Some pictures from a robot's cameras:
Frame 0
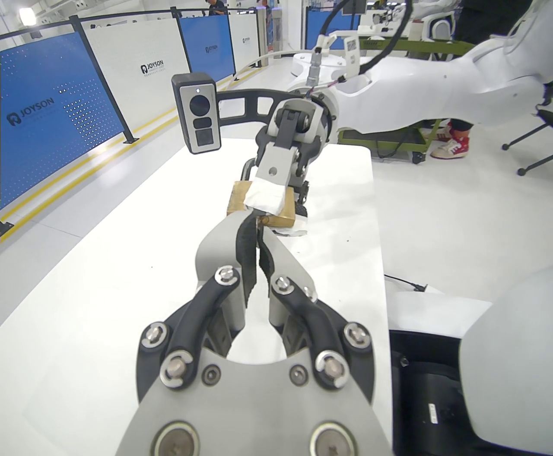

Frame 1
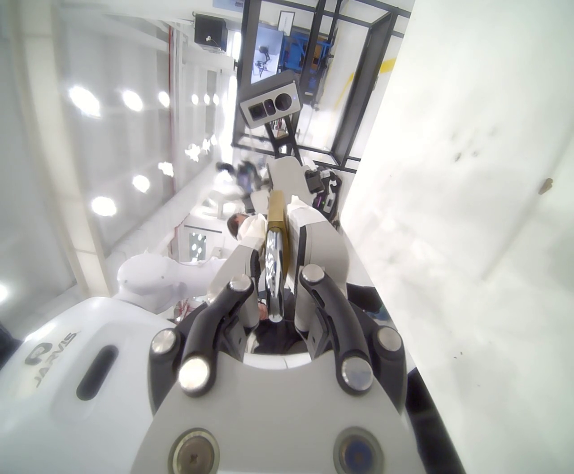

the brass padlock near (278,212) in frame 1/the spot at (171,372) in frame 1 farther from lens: brass padlock near (278,212) in frame 1
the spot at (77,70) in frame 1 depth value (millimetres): 2640
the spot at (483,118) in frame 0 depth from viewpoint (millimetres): 280
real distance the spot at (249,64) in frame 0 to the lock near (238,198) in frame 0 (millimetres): 5261
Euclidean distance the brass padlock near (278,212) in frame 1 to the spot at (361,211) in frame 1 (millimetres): 432
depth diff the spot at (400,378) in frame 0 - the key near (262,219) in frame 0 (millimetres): 393
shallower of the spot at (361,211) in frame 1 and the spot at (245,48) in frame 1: spot at (361,211) in frame 1
